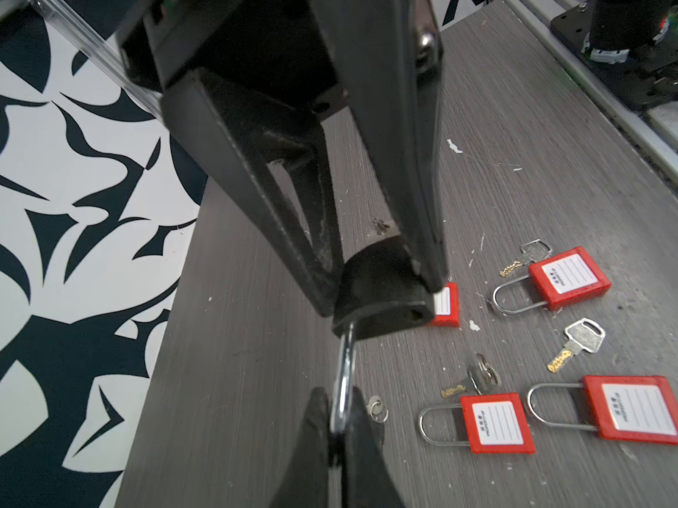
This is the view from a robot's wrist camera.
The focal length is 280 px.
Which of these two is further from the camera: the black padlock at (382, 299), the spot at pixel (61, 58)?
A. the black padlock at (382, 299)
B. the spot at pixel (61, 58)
B
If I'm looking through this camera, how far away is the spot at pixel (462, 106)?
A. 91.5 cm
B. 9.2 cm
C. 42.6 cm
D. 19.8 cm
C
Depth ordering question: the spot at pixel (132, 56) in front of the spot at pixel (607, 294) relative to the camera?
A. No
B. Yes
B
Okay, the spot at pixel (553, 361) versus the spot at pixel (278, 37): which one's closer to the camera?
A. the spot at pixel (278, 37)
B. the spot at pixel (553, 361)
A
